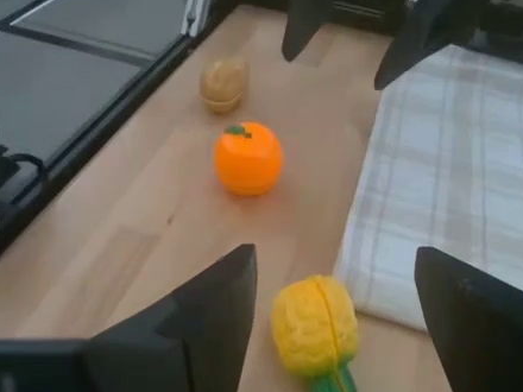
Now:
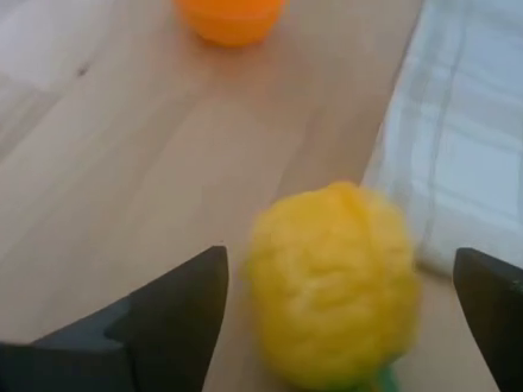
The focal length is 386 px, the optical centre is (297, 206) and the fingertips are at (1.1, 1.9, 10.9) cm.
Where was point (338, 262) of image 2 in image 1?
[313, 313]
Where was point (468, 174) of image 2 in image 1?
[395, 259]
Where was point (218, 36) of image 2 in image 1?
[243, 192]
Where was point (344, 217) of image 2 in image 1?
[314, 292]
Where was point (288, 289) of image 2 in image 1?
[291, 327]
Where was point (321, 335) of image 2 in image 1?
[307, 347]
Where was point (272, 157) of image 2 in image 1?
[280, 259]
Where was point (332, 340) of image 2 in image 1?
[313, 349]
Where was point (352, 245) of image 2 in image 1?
[319, 305]
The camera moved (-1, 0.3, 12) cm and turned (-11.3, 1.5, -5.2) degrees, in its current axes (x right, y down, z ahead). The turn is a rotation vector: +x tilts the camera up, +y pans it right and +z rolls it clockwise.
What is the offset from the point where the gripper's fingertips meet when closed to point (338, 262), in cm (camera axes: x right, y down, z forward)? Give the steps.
In image 1: (313, 313)
Lens distortion: small
With the camera's turn undone = (313, 313) rotated by (11.3, -1.5, 5.2) degrees = (296, 235)
Shift in x = 296 - 338 = -42 px
Pixels from centre = 296 - 297 = -1 px
Depth = (focal length · move right - pixels from centre · move ahead) / shift = (386 · (-1) - (-1) · 12) / (-42) = (-386 - (-12)) / (-42) = -374 / (-42) = 8.9 cm
Right of the camera = (x - centre x) · depth / focal length = (338 - 297) · 8.9 / 386 = 0.9 cm
Down from the camera = (y - centre y) · depth / focal length = (262 - 206) · 8.9 / 386 = 1.3 cm
Offset = (right, down, depth) - fingertips = (0.9, 1.3, 8.9) - (1.1, 1.9, 10.9) = (-0.2, -0.6, -2.0) cm
Is that point where the fingertips would close? maybe
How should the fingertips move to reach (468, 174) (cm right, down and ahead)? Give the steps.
In image 1: (395, 259)
Lens distortion: small
With the camera's turn undone = (395, 259) rotated by (11.3, -1.5, 5.2) degrees = (382, 191)
Shift in x = 382 - 468 = -86 px
Pixels from centre = 382 - 297 = 85 px
Depth = (focal length · move right - pixels from centre · move ahead) / shift = (386 · (-1) - 85 · 12) / (-86) = (-386 - 1020) / (-86) = -1406 / (-86) = 16.3 cm
Right of the camera = (x - centre x) · depth / focal length = (468 - 297) · 16.3 / 386 = 7.2 cm
Down from the camera = (y - centre y) · depth / focal length = (174 - 206) · 16.3 / 386 = -1.4 cm
Offset = (right, down, depth) - fingertips = (7.2, -1.4, 16.3) - (1.1, 1.9, 10.9) = (6.1, -3.3, 5.4) cm
Is that point where the fingertips would close? no
